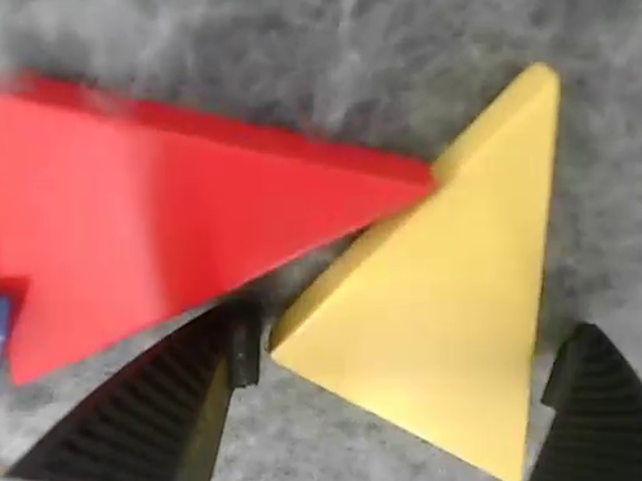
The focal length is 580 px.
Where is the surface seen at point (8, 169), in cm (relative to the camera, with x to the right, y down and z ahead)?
(-4.7, -1.1, 8.6)

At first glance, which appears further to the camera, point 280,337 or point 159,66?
point 280,337

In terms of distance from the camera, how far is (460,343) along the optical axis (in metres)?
0.110

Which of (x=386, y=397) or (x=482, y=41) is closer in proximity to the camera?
(x=482, y=41)

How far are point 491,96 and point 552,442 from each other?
0.168 feet

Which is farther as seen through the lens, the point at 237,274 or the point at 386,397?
the point at 386,397

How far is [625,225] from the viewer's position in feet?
0.343

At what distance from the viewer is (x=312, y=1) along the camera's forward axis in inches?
3.16

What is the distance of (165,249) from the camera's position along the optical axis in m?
0.095

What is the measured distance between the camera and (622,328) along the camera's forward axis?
12.0 centimetres

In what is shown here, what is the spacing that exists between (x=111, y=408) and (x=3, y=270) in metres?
0.031

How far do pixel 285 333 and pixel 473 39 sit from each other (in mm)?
61

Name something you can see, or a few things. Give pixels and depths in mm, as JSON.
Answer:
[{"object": "red triangle", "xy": [156, 218], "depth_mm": 91}, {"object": "yellow triangle", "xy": [440, 294], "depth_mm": 103}]

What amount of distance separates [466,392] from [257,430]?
0.164 ft

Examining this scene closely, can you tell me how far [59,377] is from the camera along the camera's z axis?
12.9cm

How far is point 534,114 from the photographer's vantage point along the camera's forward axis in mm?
84

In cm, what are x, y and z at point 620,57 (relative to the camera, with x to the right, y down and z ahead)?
(4.3, -2.6, 8.6)

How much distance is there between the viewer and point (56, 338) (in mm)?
107
